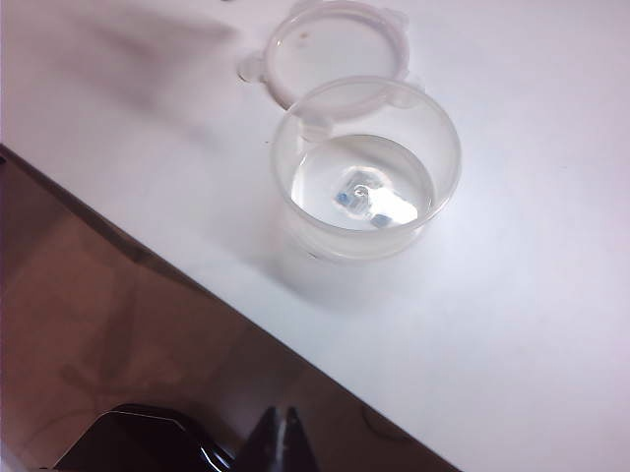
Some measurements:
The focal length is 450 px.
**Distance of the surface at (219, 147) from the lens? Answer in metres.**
About 0.465 metres

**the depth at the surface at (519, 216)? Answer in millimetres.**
About 416 millimetres

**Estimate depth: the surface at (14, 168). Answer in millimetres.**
About 1385 millimetres

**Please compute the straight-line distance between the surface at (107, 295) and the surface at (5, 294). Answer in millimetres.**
About 290 millimetres

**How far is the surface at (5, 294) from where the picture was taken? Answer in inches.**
About 48.0 inches

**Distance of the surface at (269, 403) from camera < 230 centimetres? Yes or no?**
Yes

